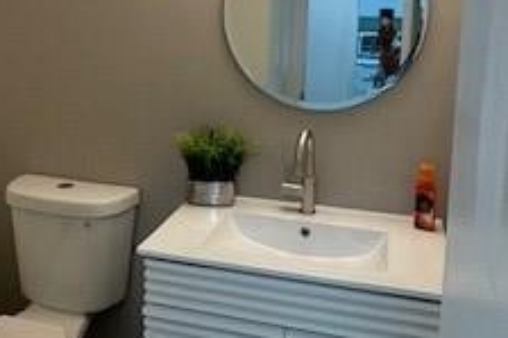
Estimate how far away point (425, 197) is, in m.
1.765
